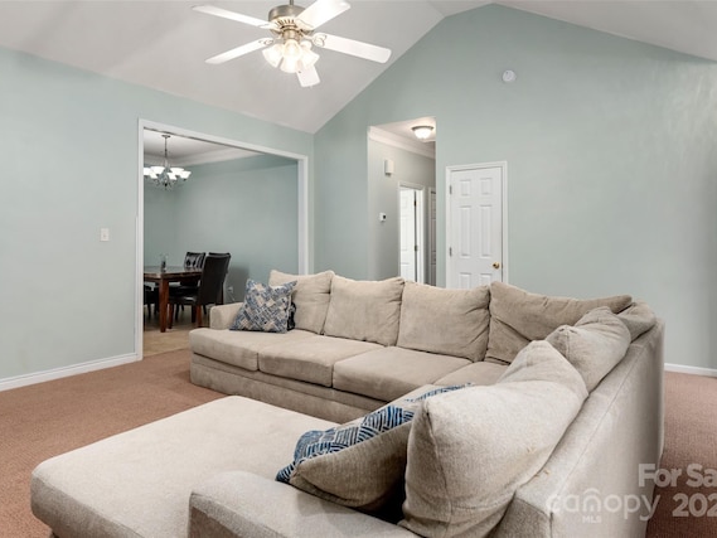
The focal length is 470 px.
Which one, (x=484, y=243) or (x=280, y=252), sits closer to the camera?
(x=484, y=243)

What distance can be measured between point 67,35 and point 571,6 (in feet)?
13.6

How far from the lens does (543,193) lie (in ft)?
15.0

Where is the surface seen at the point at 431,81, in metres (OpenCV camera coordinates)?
(0.83, -2.12, 5.25)

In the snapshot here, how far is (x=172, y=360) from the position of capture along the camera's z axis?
173 inches

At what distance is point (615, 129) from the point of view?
13.7ft

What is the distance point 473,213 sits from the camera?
5.04 m

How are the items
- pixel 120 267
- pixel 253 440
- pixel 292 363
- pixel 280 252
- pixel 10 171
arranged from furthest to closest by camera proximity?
pixel 280 252, pixel 120 267, pixel 10 171, pixel 292 363, pixel 253 440

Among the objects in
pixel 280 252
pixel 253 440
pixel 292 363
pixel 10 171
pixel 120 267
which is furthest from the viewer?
pixel 280 252

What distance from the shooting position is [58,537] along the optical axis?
4.76 feet

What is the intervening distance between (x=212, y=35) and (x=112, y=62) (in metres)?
0.86

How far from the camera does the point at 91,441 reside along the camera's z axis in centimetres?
263

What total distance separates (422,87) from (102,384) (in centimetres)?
437

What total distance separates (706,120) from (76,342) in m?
5.57

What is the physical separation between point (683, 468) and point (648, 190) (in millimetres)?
2634

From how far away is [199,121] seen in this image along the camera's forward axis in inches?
191

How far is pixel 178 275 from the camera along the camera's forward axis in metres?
5.92

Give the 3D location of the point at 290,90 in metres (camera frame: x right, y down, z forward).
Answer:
(-0.76, -2.01, 5.25)

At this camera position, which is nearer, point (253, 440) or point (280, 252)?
point (253, 440)

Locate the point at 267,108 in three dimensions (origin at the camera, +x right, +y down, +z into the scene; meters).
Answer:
(-1.05, -1.85, 5.40)

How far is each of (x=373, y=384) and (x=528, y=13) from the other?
13.5 feet

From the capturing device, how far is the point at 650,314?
2.13 metres
